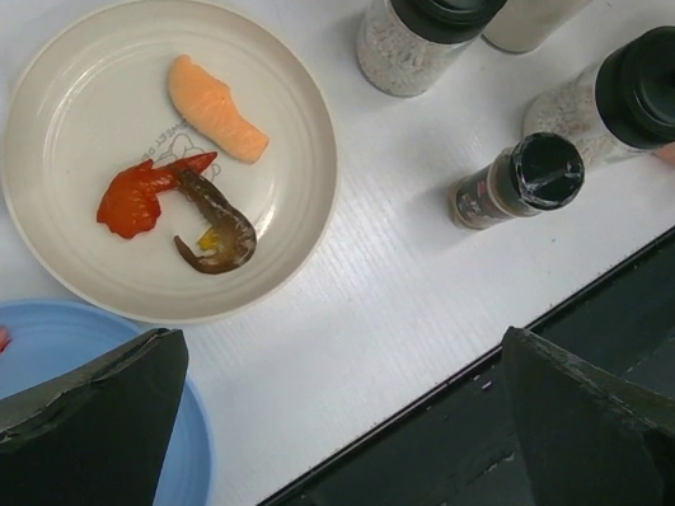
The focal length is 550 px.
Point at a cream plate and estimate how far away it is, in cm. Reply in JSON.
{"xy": [80, 103], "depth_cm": 34.0}
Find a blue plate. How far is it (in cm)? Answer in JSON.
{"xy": [55, 332], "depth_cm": 33.5}
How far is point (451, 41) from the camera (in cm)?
29.3
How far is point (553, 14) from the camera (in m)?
0.340
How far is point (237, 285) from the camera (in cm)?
35.3
